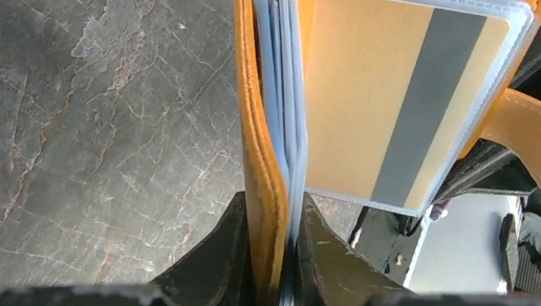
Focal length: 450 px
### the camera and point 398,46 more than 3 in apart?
yes

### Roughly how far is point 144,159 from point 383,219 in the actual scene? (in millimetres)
I get 266 mm.

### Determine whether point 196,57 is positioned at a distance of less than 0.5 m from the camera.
yes

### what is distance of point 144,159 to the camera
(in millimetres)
Somewhere near 215 mm.

